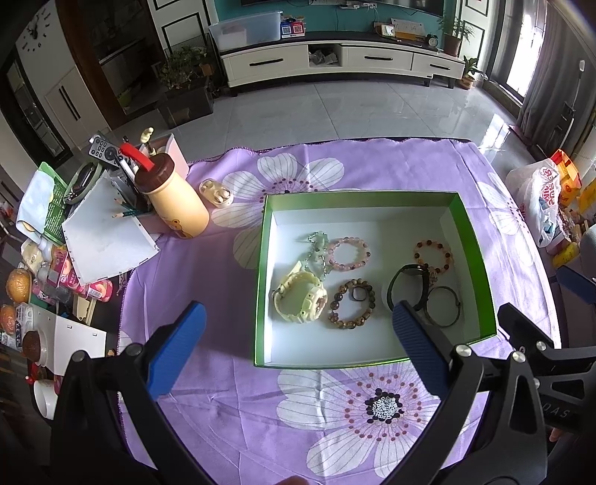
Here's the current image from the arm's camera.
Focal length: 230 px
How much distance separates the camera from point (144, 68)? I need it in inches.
79.3 inches
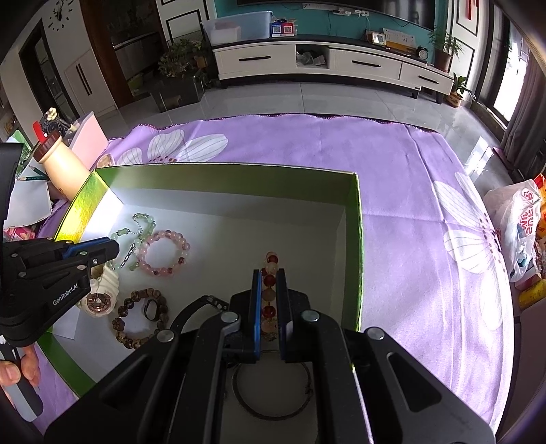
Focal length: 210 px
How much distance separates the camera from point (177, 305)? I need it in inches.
6.4 inches
